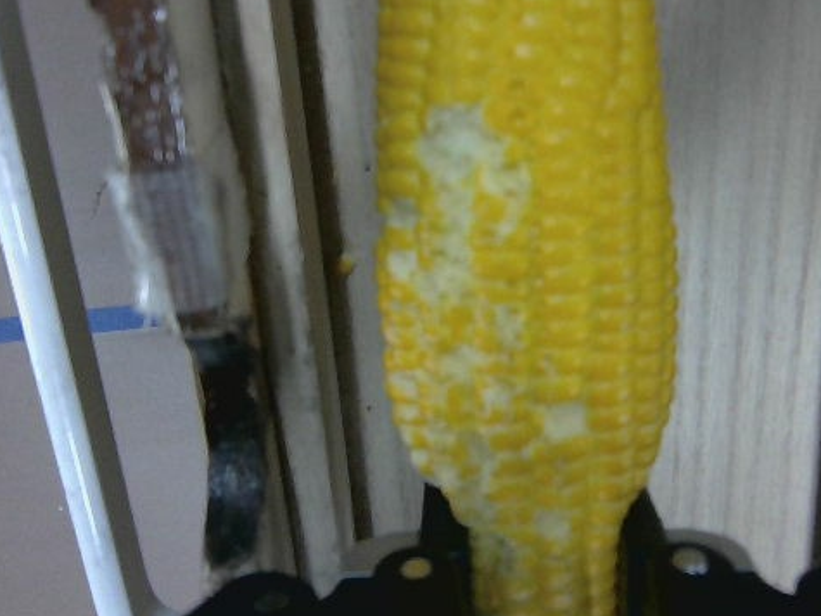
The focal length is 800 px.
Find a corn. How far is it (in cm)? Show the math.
Location: (528, 258)
Edges: (379, 205), (669, 205)
Size in pixels = 669 - 379 = 290 px
Real size: about 4.4 cm
Distance from the camera = focal length * real size / size in pixels = 800 * 4.4 / 290 = 12.1 cm
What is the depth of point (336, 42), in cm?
17.3
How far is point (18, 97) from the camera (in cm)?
14.0
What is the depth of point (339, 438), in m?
0.177
